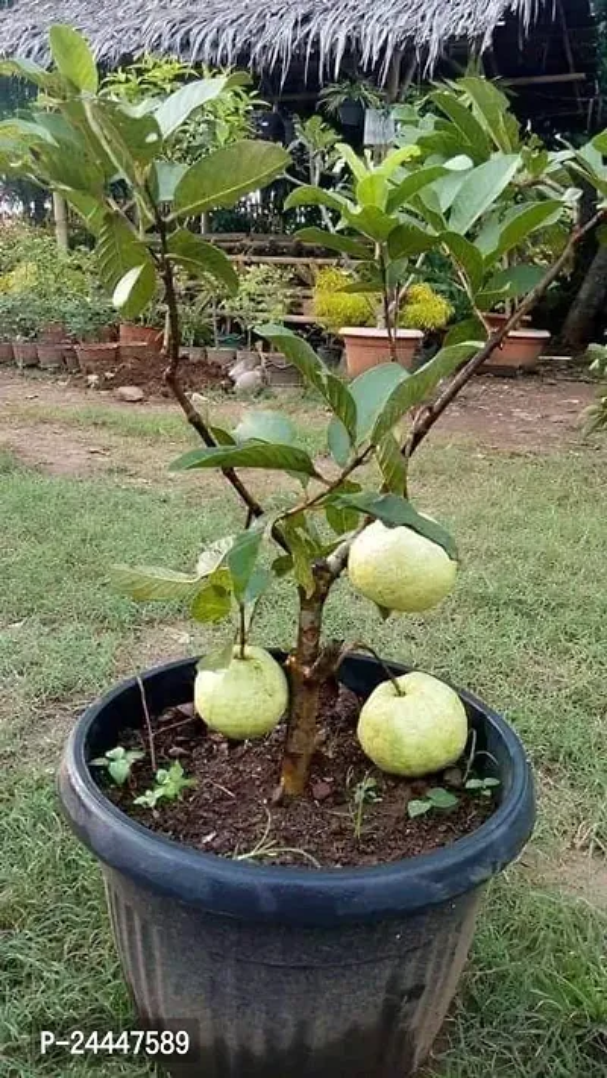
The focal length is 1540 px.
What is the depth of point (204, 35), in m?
5.78
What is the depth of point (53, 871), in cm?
159.3
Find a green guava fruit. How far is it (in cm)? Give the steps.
Location: (413, 727)
Edge pixels: (358, 733), (466, 719)
Apparent span = sqrt((466 - 358)^2 + (733 - 719)^2) = 109 px
Actual span: about 9.2 cm
Depth = focal length * actual span / apparent span = 1540 * 9.2 / 109 = 130.0 cm
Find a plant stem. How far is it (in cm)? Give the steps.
Location: (304, 689)
Edge pixels: (292, 795), (319, 570)
Apparent span = sqrt((319 - 292)^2 + (795 - 570)^2) = 227 px
Actual span: about 19.3 cm
Depth = focal length * actual span / apparent span = 1540 * 19.3 / 227 = 130.9 cm
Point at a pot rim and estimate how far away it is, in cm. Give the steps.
Location: (290, 881)
Edge pixels: (72, 827), (513, 854)
Apparent span = sqrt((513 - 72)^2 + (854 - 827)^2) = 442 px
Actual span: about 33.9 cm
Depth = focal length * actual span / apparent span = 1540 * 33.9 / 442 = 118.1 cm
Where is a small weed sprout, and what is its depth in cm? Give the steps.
Location: (361, 799)
Edge pixels: (357, 839), (367, 772)
Apparent span = sqrt((367 - 357)^2 + (839 - 772)^2) = 68 px
Actual span: about 6.0 cm
Depth = focal length * actual span / apparent span = 1540 * 6.0 / 68 = 135.9 cm
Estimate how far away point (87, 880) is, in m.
1.58
